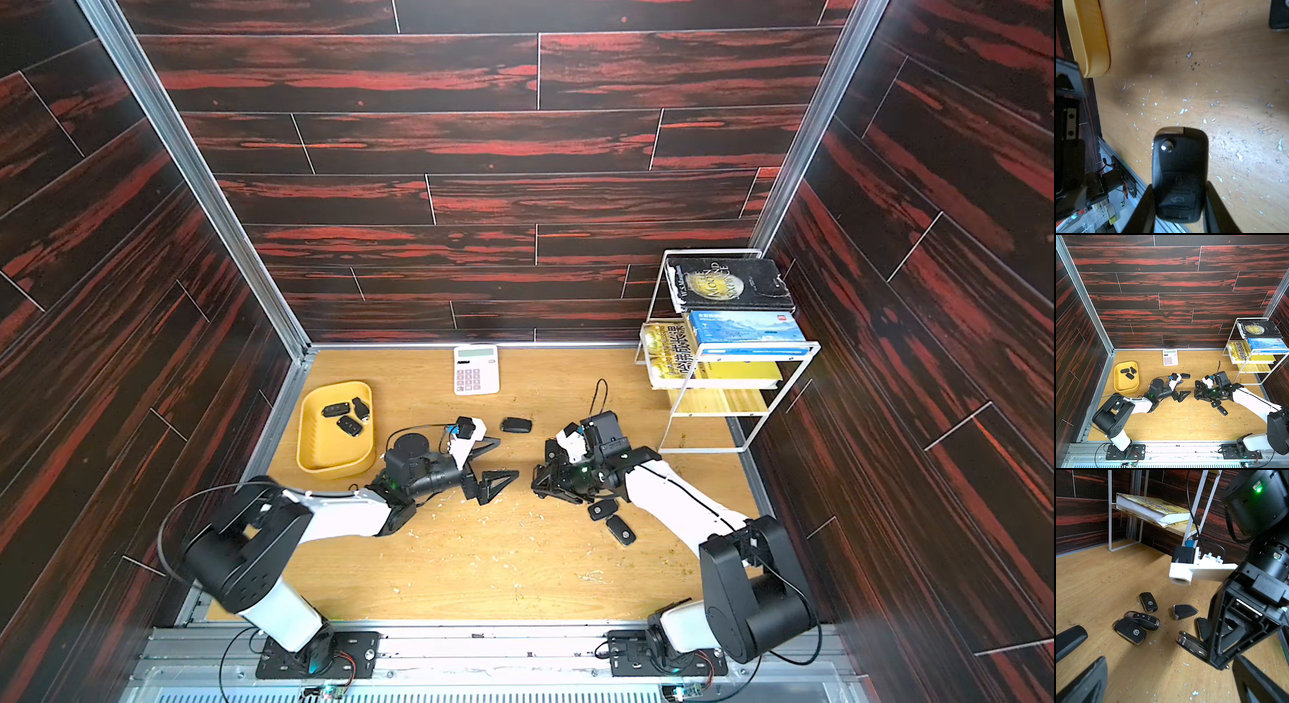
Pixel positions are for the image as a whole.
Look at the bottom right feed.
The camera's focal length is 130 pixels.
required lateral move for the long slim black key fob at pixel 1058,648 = left
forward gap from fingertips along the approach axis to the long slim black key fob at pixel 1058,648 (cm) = 8.2
